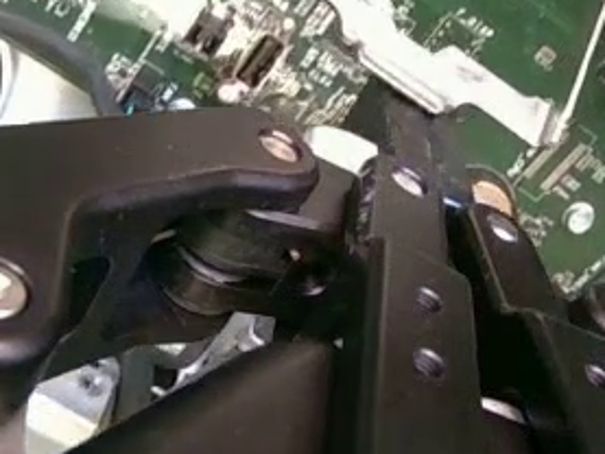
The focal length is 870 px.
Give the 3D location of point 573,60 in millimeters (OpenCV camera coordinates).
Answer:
(63, -39, 196)

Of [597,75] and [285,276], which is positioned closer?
[285,276]

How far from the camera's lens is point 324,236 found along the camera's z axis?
0.117 m

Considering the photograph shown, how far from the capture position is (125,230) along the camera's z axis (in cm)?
9.3

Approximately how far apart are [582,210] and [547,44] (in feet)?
0.147

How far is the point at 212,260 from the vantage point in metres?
0.109

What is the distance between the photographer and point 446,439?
2.95 inches

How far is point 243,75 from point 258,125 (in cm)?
7.6

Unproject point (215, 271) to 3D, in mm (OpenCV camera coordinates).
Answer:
(-11, 5, 109)

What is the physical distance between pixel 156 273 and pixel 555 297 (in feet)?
0.173

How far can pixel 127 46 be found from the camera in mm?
201

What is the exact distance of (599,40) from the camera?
19.3cm

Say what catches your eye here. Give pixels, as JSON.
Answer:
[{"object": "metal load plate", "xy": [409, 36]}]

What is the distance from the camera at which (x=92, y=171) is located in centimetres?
9.1

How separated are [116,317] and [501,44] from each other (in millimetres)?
125

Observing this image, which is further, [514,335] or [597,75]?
[597,75]

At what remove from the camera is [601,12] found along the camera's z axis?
0.624 ft
